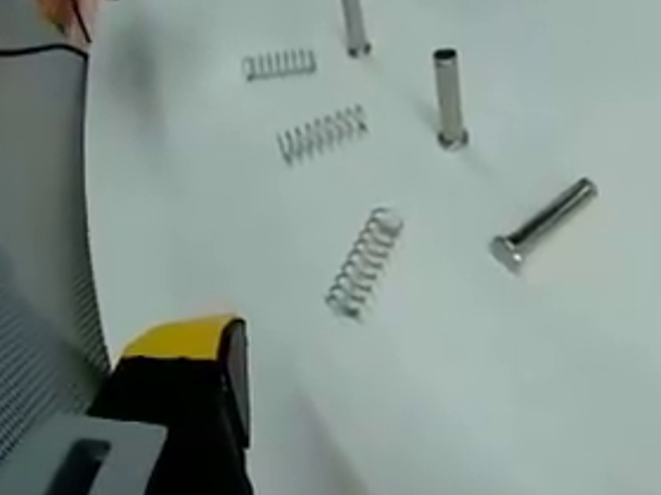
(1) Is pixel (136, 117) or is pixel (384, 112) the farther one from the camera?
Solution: pixel (136, 117)
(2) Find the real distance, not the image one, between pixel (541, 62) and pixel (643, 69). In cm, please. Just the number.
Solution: 6.8
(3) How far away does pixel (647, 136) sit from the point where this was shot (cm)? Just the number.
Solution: 22.9
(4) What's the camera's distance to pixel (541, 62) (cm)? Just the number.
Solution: 28.2
